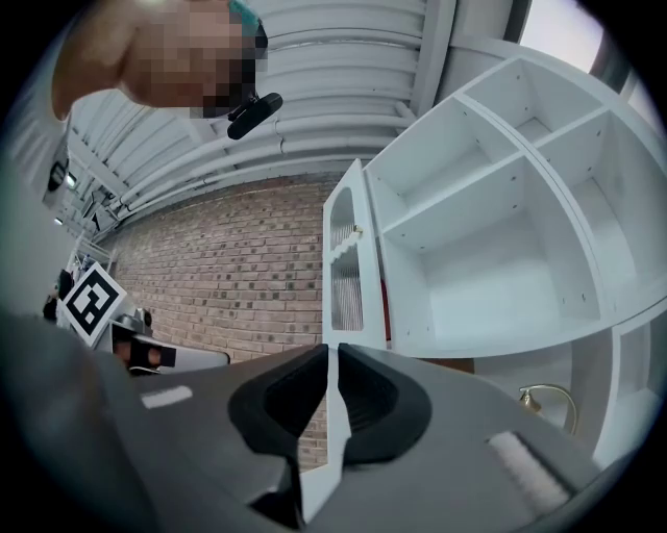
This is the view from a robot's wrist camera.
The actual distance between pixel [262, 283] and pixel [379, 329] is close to 77.7 cm.
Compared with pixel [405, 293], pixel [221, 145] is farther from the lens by 45.4 cm.
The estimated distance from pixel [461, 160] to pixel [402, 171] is 23.8 cm.
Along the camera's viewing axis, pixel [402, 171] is 54.1 cm out.
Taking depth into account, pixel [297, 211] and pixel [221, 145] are 80.7 cm apart.
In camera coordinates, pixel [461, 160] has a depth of 43.4 cm.
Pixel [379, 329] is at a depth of 32.3 cm.
